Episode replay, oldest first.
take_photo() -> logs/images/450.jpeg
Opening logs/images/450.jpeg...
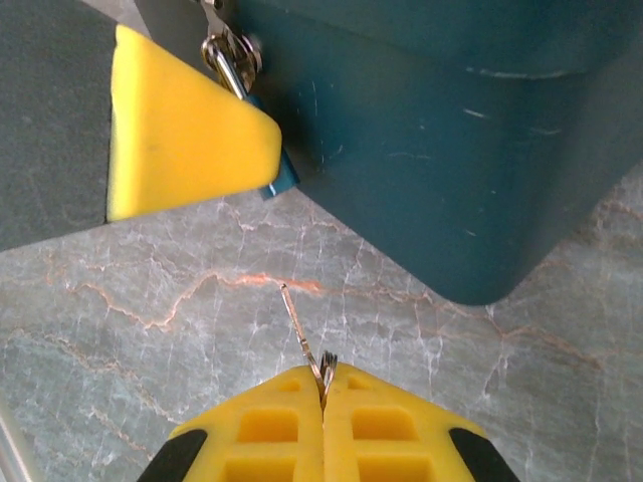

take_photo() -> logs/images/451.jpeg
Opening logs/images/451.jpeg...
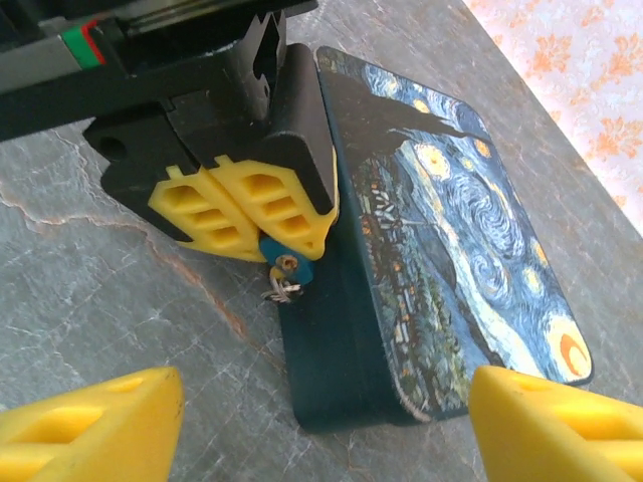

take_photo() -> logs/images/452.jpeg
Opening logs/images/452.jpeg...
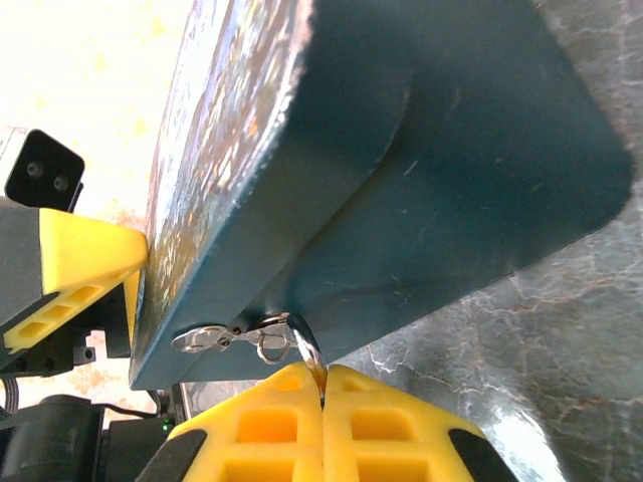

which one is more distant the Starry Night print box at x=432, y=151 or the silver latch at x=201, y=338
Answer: the silver latch
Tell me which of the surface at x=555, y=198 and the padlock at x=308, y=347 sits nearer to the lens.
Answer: the surface at x=555, y=198
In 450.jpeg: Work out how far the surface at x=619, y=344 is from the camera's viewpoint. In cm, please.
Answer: 13.0 centimetres
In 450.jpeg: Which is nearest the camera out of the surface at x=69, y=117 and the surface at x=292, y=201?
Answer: the surface at x=69, y=117
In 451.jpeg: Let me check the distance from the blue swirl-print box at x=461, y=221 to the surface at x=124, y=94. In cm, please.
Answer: 15.3 centimetres
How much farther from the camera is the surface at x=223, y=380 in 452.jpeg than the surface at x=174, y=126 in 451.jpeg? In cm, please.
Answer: 7.8 centimetres
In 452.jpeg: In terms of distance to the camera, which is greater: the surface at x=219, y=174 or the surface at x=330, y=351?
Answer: the surface at x=330, y=351
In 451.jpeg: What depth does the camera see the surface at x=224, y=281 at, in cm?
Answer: 20.0 centimetres
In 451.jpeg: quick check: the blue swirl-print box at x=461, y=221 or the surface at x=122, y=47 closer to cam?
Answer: the surface at x=122, y=47
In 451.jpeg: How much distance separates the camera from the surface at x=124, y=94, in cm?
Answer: 7.6 centimetres
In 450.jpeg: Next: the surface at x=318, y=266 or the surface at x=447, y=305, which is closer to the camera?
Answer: the surface at x=447, y=305
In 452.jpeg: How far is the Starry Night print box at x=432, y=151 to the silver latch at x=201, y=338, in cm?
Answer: 7.6 centimetres
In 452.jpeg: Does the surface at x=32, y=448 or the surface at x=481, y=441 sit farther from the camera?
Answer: the surface at x=32, y=448
